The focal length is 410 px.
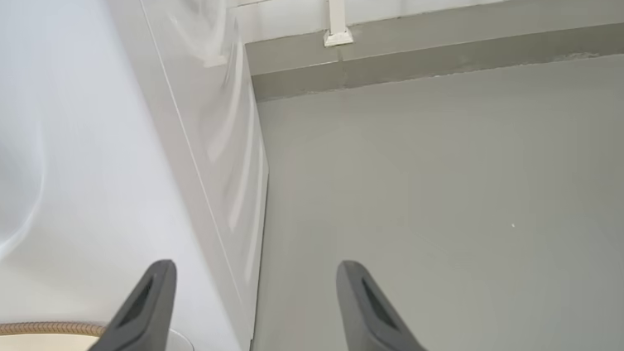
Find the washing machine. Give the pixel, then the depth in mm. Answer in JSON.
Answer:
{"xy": [86, 117], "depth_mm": 249}

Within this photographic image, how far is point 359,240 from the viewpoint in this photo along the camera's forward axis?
63.3 cm

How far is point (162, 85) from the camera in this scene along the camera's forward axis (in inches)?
10.90

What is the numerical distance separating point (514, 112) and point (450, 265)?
0.404 m

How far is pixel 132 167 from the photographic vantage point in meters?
0.275

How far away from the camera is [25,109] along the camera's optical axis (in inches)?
10.12

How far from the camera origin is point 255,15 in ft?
3.370

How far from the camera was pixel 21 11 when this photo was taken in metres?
0.208

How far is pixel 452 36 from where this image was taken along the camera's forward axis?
975mm

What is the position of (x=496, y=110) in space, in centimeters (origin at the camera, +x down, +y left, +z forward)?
(-12.2, -34.8, 85.9)

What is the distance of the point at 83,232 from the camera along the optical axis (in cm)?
31.4

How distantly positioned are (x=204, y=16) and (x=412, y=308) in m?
0.420

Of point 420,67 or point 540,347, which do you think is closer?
point 540,347

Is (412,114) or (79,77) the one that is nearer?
(79,77)

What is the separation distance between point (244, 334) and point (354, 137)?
49.7cm

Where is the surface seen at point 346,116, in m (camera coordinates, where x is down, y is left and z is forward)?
(-0.125, -0.069, 0.912)

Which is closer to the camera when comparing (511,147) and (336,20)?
(511,147)

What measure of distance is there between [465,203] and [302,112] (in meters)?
0.419
